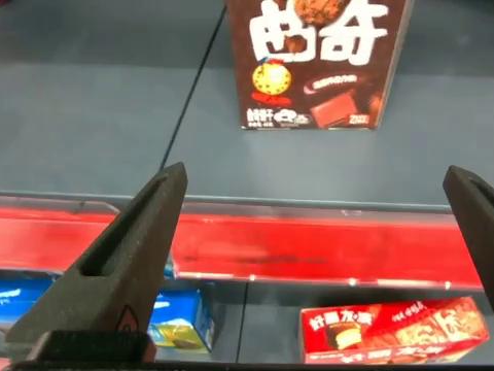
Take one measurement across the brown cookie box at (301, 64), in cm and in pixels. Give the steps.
True size: about 8.9 cm
Edges: (235, 64), (395, 64)
Size in pixels = 395 - 235 = 160 px
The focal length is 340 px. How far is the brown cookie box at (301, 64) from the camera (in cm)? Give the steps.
Depth = focal length * true size / size in pixels = 340 * 8.9 / 160 = 18.9 cm
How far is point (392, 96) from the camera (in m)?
0.245
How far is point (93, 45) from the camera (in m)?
0.288
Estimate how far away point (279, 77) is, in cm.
19.1
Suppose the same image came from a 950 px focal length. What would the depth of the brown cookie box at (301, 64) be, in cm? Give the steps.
Depth = focal length * true size / size in pixels = 950 * 8.9 / 160 = 52.8 cm
